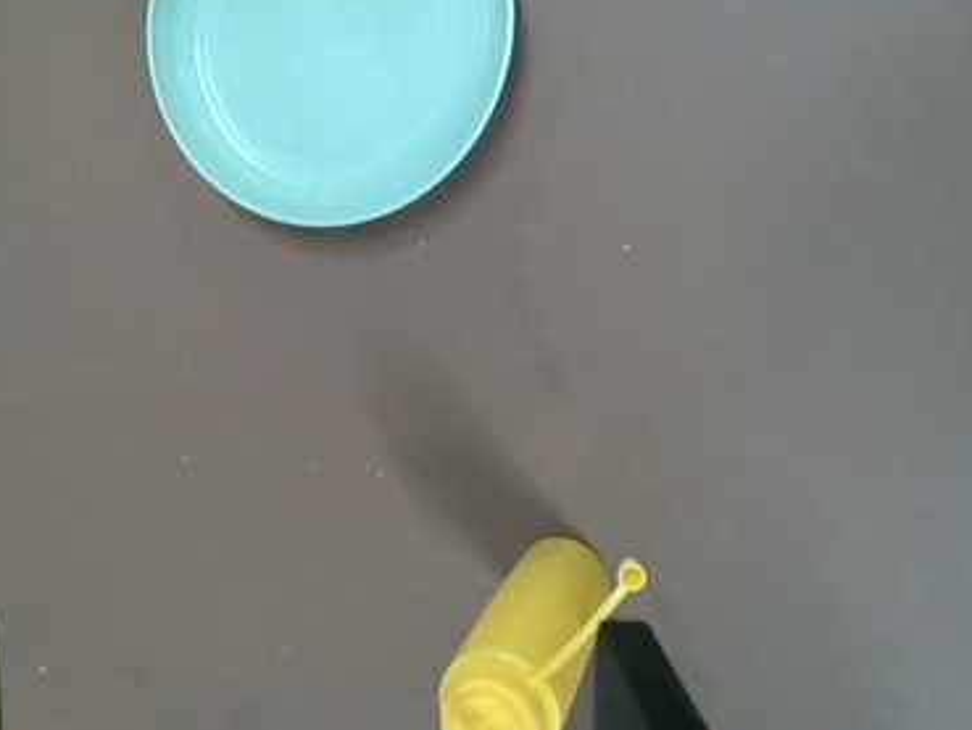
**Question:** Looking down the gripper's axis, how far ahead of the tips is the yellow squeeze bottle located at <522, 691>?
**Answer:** 20.0 cm in the pointing direction.

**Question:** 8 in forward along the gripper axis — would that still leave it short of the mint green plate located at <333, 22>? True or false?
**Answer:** True.

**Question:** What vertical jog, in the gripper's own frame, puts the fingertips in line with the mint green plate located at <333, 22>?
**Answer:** Shift 14.5 cm up.

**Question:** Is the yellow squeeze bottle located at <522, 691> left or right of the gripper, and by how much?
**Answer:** From here, 6.8 cm right.

